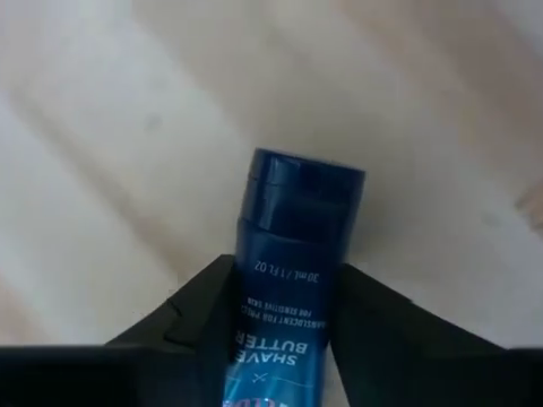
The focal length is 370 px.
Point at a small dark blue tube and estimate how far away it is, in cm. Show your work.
Pixel: (302, 197)
Edges: (236, 276), (331, 295)
Apparent size = √((331 − 236)² + (295 − 276)²) = 97 px
True size ≈ 2.4 cm
Distance = focal length × true size ÷ apparent size = 370 × 2.4 ÷ 97 = 9.2 cm
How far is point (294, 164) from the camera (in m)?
0.086
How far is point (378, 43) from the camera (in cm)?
10.4
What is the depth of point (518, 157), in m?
0.104
